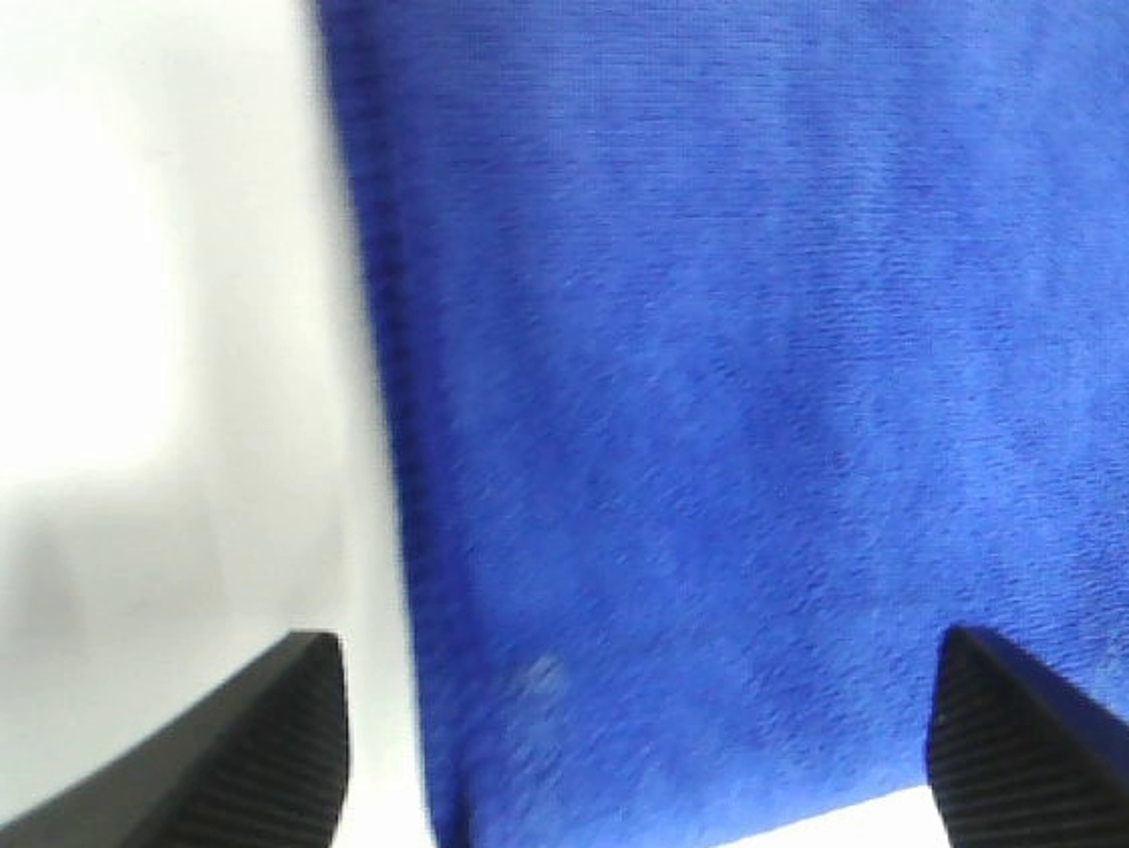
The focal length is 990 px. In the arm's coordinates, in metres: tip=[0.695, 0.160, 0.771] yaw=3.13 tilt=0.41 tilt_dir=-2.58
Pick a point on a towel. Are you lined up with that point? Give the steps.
Towel: pixel (805, 403)
Where the gripper would land: (555, 609)
Offset right in the picture: about 0.045 m
Offset up in the picture: about 0.031 m
Picture right, in the arm's axes = (cos(yaw), sin(yaw)) = (cos(3.13), sin(3.13)) = (-1.000, 0.012)
Picture up, in the arm's axes = (-sin(yaw), cos(yaw)) = (-0.012, -1.000)
Move = offset right * picture right + offset up * picture up = 0.045 * (-1.000, 0.012) + 0.031 * (-0.012, -1.000) = (-0.045, -0.030) m
Goal = tip + move = (0.695, 0.160) + (-0.045, -0.030) = (0.650, 0.130) m
Distance to move = sqrt((-0.045)^2 + (-0.030)^2) = 0.054 m
Lined up (within 0.02 m)? 0.054 >= 0.02, so no
